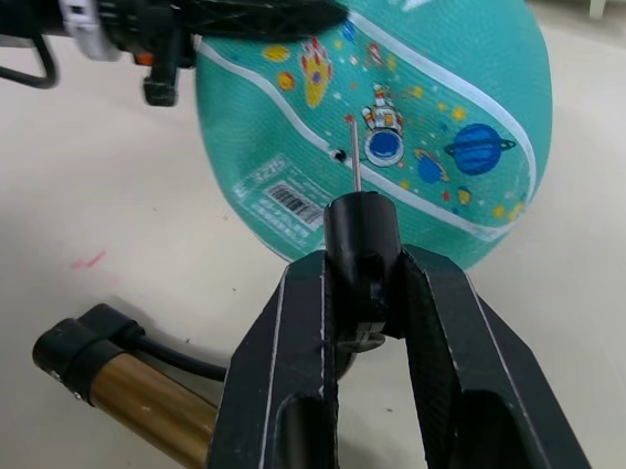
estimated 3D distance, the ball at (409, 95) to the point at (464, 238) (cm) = 6.6
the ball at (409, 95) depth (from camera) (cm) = 18.5
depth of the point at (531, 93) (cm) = 17.2
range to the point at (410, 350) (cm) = 8.7
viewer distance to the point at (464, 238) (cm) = 18.1
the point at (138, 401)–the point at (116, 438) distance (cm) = 2.9
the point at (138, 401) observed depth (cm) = 21.0
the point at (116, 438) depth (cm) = 21.9
